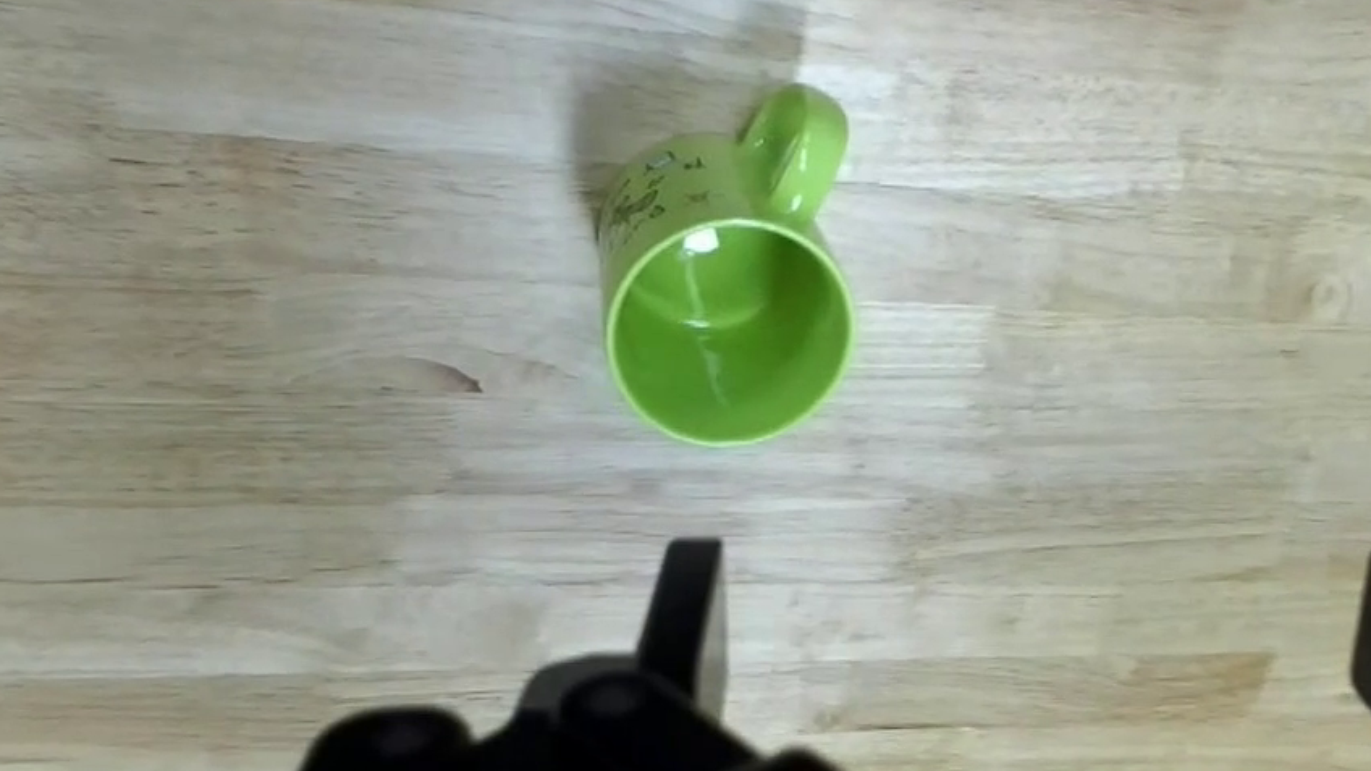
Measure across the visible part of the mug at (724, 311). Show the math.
Actual size ≈ 11.6 cm
Opposite edges: (720, 135), (728, 445)
Size in pixels = √((728 - 720)² + (445 - 135)²) = 310 px
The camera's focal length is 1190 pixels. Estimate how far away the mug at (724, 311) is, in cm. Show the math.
Depth = focal length · actual size / size in pixels = 1190 · 11.6 / 310 = 44.5 cm
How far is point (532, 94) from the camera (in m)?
0.440
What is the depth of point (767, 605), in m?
0.589
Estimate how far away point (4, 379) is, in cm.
45.8
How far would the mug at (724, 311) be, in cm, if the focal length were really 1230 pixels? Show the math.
Depth = focal length · actual size / size in pixels = 1230 · 11.6 / 310 = 46.0 cm
